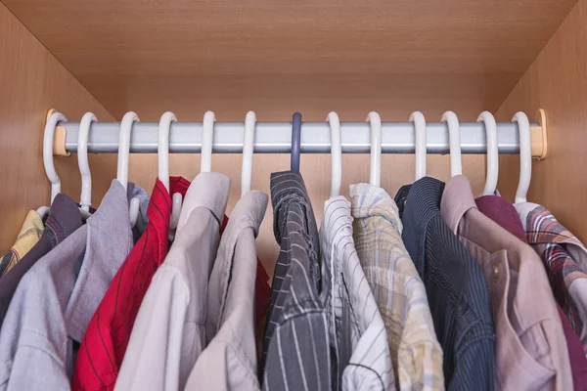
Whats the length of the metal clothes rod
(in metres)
0.469

